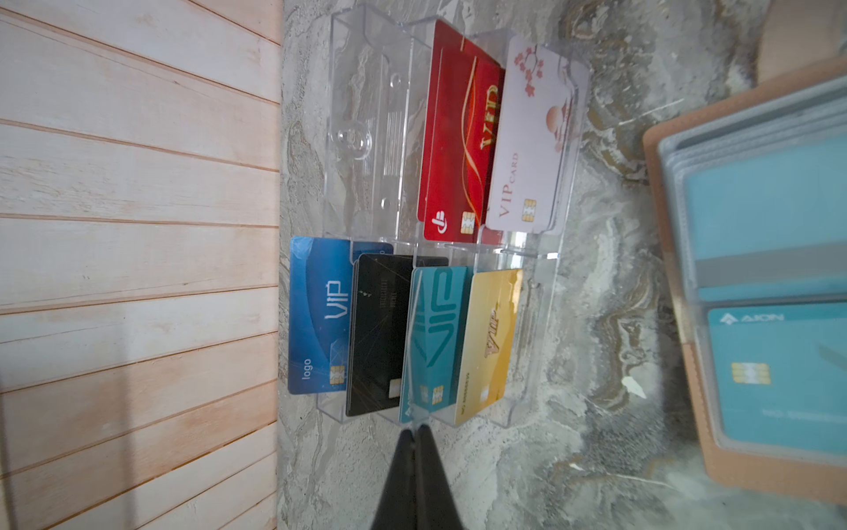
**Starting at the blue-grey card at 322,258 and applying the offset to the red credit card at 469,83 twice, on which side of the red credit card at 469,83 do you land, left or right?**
Right

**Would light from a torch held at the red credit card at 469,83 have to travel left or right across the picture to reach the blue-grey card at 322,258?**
Left

